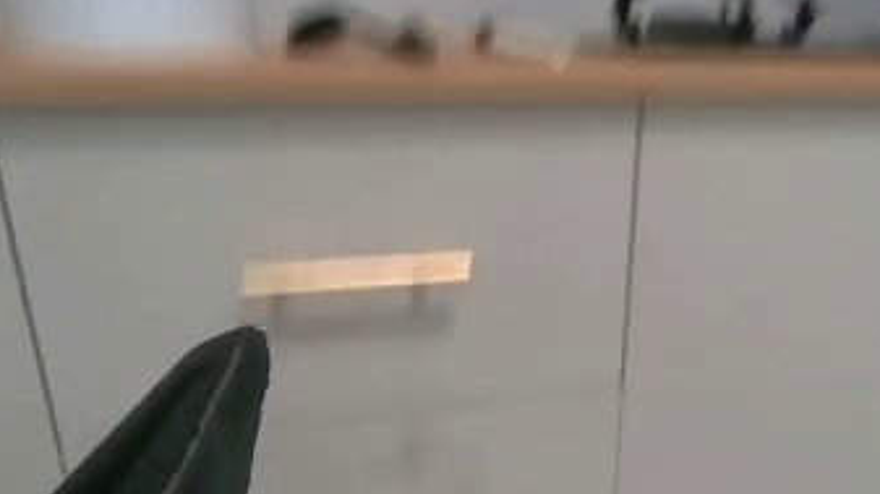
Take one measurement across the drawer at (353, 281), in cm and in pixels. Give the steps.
Actual span ~ 41.5 cm
Edge pixels: (27, 283), (625, 281)
Span in the image = sqrt((625 - 27)**2 + (283 - 281)**2) = 598 px
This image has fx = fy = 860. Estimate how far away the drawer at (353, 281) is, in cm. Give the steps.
Distance from the camera = focal length * actual span / span in the image = 860 * 41.5 / 598 = 59.7 cm
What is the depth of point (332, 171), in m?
0.573
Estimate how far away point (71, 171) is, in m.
0.524
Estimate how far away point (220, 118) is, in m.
0.539
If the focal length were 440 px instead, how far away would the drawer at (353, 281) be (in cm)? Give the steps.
Distance from the camera = focal length * actual span / span in the image = 440 * 41.5 / 598 = 30.5 cm
